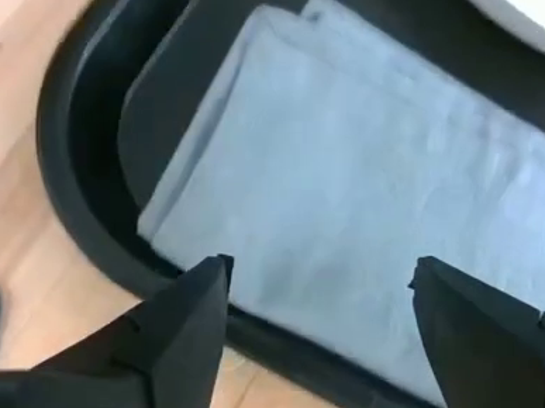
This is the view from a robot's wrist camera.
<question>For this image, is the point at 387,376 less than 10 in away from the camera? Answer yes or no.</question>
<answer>Yes.</answer>
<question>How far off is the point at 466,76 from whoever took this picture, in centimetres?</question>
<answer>19.8 cm.</answer>
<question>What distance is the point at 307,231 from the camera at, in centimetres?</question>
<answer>17.5 cm.</answer>
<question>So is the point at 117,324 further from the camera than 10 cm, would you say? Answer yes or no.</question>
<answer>No.</answer>
